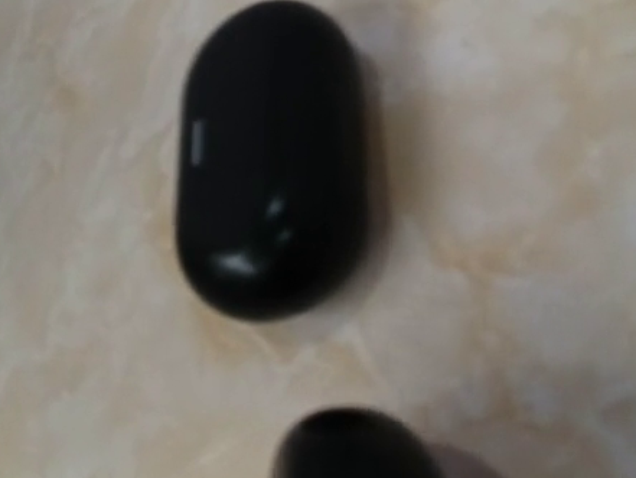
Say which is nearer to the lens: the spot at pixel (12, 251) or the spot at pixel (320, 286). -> The spot at pixel (320, 286).
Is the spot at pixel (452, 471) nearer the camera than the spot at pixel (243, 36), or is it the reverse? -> The spot at pixel (452, 471).
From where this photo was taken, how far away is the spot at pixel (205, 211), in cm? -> ~13.1cm.
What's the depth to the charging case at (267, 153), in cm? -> ~12.7cm.
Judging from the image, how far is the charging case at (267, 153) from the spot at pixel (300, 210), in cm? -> ~1.2cm.
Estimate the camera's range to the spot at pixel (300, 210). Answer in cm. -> ~12.2cm.
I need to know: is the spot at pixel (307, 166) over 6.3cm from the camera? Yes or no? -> Yes.
